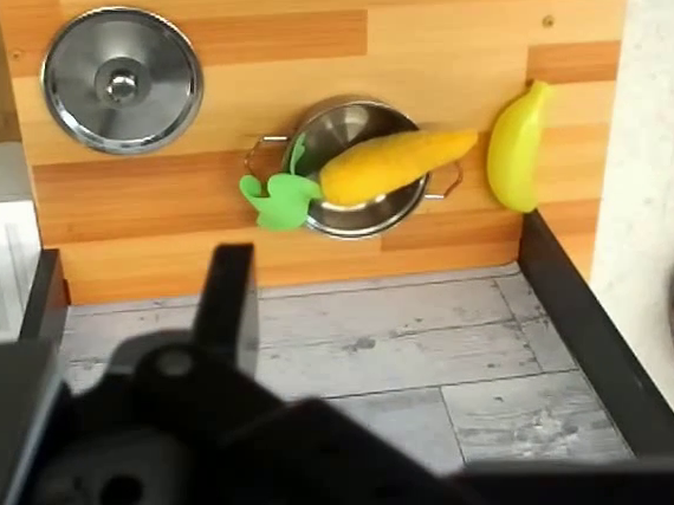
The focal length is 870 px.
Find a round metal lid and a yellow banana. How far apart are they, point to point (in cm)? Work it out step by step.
Round metal lid: at (120, 76), depth ≈ 54.1 cm
Yellow banana: at (519, 123), depth ≈ 58.6 cm
Difference in the image plane ≈ 25.9 cm
Depth difference = 58.6 - 54.1 = 4.5 cm
Total distance = √(difference in the image plane² + depth difference²) = √(25.9² + 4.5²) = 26.3 cm
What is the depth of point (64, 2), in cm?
51.9
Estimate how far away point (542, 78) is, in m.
0.59
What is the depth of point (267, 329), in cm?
57.9
